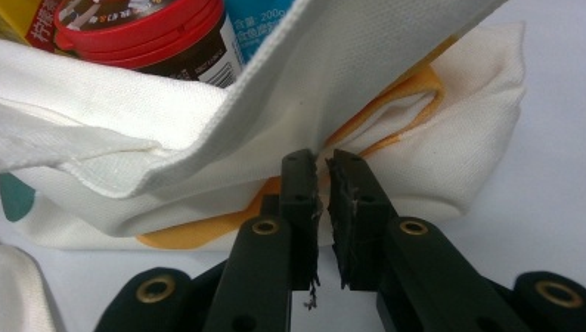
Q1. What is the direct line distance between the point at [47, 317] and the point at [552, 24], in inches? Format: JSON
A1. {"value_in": 11.4}

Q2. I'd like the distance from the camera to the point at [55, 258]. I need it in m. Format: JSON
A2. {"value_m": 0.144}

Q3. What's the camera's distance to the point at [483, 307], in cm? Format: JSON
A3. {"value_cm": 4.9}

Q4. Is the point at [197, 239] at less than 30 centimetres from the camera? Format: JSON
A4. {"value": true}

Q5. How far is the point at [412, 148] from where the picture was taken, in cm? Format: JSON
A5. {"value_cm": 10.8}

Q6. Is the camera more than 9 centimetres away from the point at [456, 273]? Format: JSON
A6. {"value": false}

